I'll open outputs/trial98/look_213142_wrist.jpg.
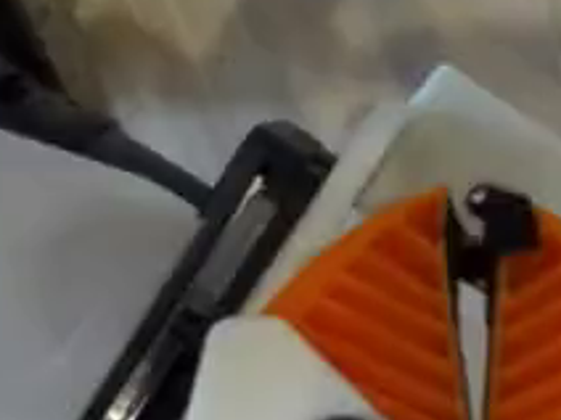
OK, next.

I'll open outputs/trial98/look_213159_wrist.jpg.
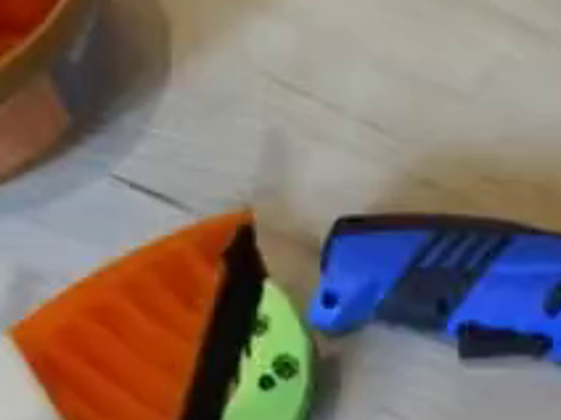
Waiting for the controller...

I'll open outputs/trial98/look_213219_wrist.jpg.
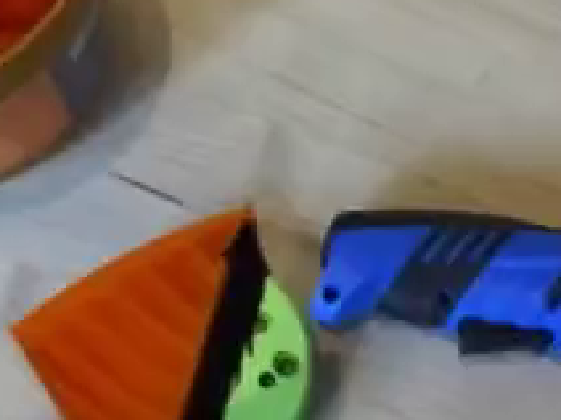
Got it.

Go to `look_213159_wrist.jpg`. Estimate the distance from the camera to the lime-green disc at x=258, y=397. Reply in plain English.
35.2 cm, roughly.
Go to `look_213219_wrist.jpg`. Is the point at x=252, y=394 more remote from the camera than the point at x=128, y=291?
Yep.
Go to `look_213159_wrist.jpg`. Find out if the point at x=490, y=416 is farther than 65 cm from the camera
Nope.
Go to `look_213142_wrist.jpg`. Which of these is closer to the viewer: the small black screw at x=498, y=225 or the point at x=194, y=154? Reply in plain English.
The small black screw at x=498, y=225 is in front.
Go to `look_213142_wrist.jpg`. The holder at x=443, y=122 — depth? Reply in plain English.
I'd say 21.0 cm.
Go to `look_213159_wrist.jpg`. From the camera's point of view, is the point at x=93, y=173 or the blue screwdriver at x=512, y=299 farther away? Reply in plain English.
The point at x=93, y=173 is further away.
